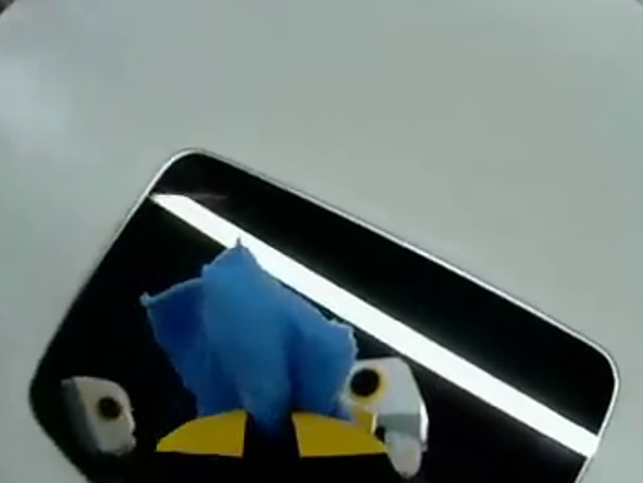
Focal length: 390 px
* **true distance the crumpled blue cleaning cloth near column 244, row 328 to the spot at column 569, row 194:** 16 cm
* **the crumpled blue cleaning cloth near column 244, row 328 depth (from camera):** 11 cm
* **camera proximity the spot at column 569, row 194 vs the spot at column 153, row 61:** the spot at column 569, row 194
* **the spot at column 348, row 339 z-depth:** 12 cm
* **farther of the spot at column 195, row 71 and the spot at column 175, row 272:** the spot at column 195, row 71
